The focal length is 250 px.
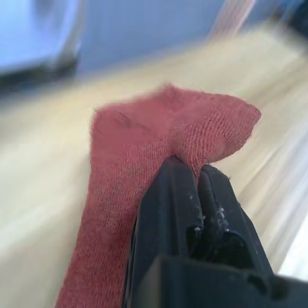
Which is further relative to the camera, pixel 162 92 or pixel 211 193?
pixel 162 92

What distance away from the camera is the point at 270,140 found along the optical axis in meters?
0.267

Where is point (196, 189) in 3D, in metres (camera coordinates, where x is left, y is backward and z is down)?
(-0.012, -0.072, 0.010)

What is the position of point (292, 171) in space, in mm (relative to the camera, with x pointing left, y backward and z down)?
(-136, -243, 17)

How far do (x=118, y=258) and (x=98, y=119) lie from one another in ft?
0.254

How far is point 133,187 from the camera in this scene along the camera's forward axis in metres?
0.099

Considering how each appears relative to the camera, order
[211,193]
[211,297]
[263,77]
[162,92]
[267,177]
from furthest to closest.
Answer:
[263,77] → [267,177] → [162,92] → [211,193] → [211,297]

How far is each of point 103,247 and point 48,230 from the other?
0.307 ft

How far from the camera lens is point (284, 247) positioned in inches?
7.68

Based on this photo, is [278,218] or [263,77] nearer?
[278,218]

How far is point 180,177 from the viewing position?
74mm

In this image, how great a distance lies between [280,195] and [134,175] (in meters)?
0.176

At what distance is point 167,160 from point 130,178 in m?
0.023

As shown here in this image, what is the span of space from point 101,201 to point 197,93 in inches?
2.98

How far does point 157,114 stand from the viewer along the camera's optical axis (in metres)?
0.128

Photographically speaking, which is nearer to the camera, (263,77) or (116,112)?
(116,112)

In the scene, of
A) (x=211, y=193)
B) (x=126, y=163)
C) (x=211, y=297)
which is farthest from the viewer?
(x=126, y=163)

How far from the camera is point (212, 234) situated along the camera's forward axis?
6.2 centimetres

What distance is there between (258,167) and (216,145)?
0.176m

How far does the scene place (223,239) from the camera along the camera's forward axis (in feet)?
0.196

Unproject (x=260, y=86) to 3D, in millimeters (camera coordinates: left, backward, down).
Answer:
(-144, -335, -91)

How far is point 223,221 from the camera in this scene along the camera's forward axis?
62mm

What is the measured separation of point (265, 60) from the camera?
1.280ft
